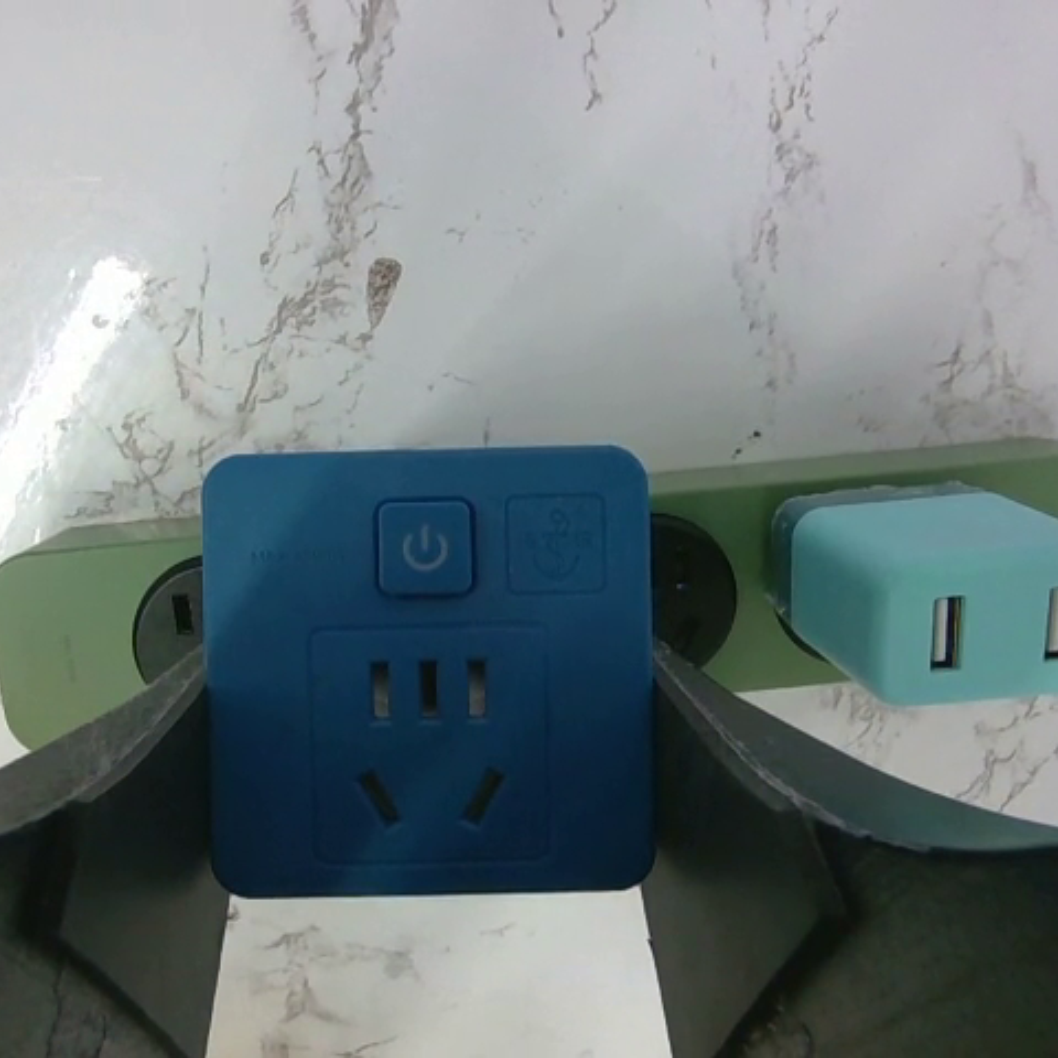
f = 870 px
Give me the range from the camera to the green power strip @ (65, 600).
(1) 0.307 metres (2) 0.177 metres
2
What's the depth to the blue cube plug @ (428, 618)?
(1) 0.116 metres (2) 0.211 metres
1
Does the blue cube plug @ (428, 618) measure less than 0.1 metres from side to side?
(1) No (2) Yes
2
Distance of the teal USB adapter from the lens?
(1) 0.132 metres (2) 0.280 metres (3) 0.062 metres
1
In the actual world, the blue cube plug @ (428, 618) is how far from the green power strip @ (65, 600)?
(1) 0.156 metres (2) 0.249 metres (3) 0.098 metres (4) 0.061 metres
3
